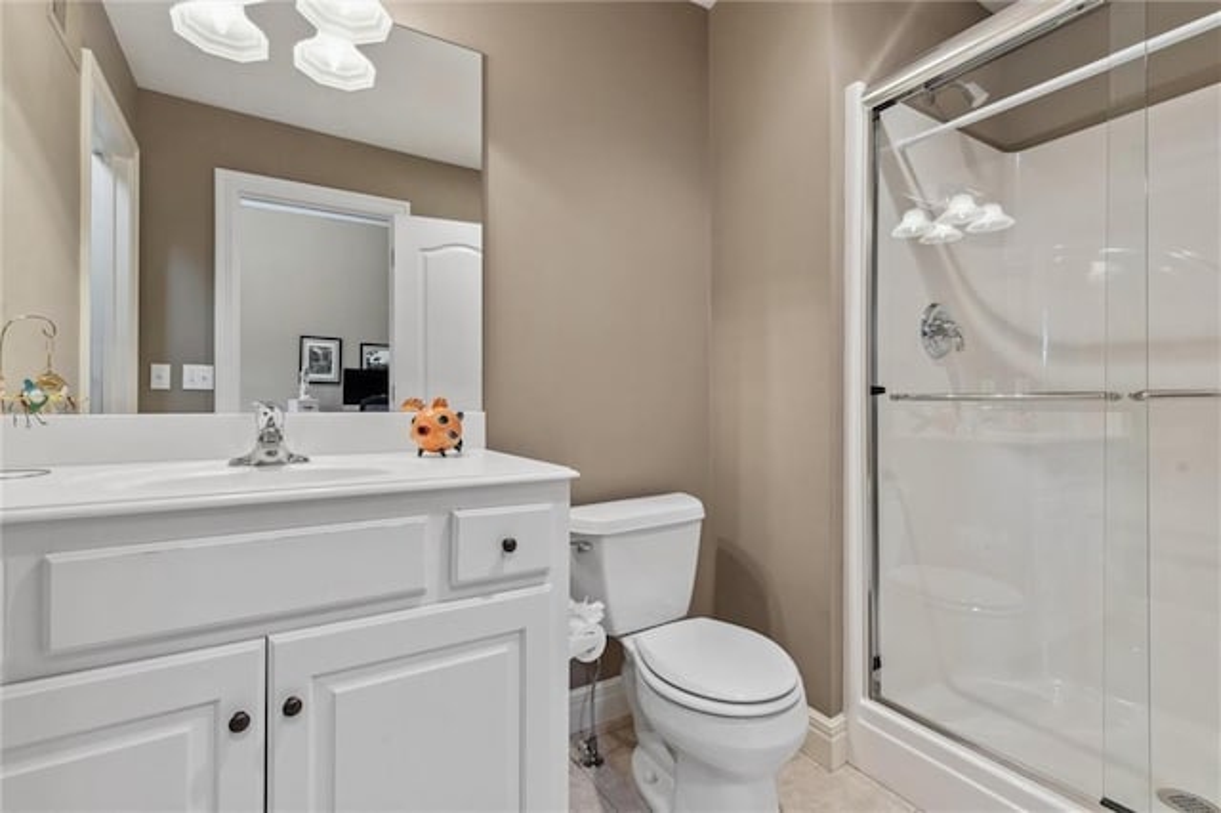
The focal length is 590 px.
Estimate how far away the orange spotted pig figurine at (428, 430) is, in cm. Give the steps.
Opposite edges: (402, 411), (461, 411)
Actual span ~ 13.7 cm
Apparent span = 461 - 402 = 59 px
Distance = focal length * actual span / apparent span = 590 * 13.7 / 59 = 137.0 cm
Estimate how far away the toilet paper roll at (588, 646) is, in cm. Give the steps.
Opposite edges: (594, 625), (594, 662)
Actual span ~ 8.9 cm
Apparent span = 662 - 625 = 37 px
Distance = focal length * actual span / apparent span = 590 * 8.9 / 37 = 141.9 cm
